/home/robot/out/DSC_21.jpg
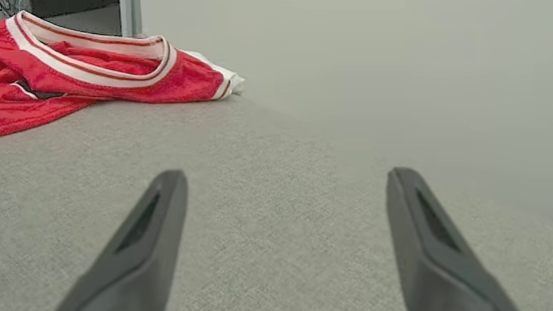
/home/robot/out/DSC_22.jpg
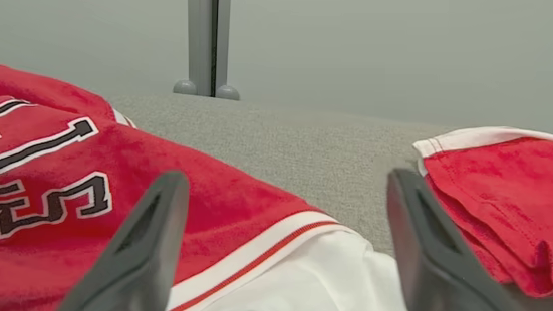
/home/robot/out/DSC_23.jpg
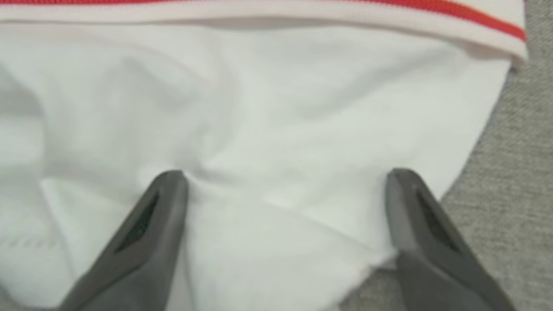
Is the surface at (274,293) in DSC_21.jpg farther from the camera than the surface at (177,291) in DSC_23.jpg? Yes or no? Yes.
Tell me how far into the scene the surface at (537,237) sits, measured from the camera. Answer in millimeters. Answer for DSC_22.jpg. 275 mm.
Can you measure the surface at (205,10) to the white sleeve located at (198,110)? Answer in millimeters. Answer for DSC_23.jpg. 22 mm.
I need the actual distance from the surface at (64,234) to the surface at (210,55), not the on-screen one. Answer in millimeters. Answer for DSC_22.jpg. 606 mm.
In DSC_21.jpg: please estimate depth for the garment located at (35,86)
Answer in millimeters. 445 mm.
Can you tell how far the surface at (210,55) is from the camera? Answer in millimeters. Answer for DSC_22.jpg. 812 mm.
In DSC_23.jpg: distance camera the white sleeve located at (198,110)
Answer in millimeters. 101 mm.
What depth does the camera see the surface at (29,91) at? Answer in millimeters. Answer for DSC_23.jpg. 92 mm.
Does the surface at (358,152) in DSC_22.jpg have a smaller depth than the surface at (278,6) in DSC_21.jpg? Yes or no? Yes.
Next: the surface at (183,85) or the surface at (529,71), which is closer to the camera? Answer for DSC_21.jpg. The surface at (183,85).
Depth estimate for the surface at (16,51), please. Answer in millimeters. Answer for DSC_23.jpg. 94 mm.
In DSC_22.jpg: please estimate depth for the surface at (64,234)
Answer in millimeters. 241 mm.
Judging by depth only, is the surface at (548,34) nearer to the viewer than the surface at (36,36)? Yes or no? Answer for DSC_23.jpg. No.
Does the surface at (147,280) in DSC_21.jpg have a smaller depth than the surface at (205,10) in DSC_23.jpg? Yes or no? Yes.
